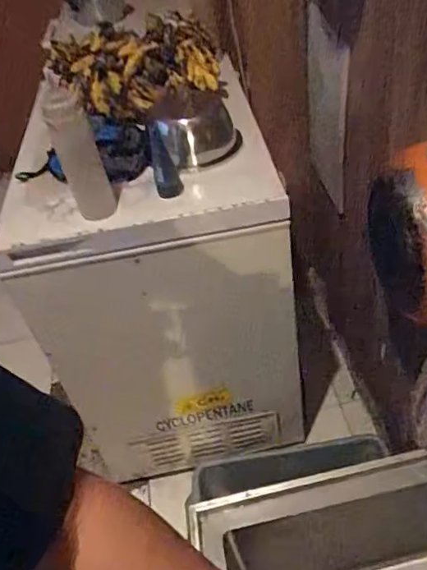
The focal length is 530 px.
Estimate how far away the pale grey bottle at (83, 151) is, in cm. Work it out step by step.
Endpoints: (47, 80), (98, 220)
True size ≈ 25.0 cm
Apparent size = √((98 - 47)² + (220 - 80)²) = 149 px
Distance from the camera = focal length · true size / apparent size = 530 · 25.0 / 149 = 88.9 cm
